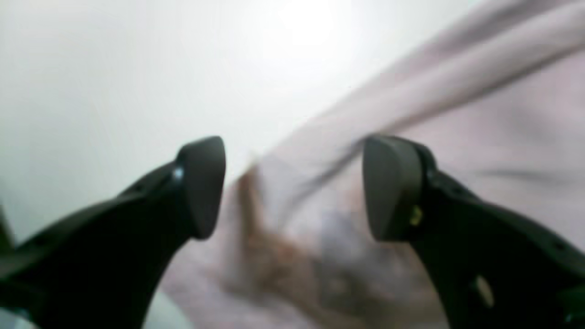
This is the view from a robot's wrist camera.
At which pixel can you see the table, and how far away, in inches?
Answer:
x=114, y=69, 7 inches
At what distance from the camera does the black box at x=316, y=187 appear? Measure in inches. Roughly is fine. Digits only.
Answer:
Not found.
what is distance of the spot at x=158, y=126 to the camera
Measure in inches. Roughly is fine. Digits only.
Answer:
7
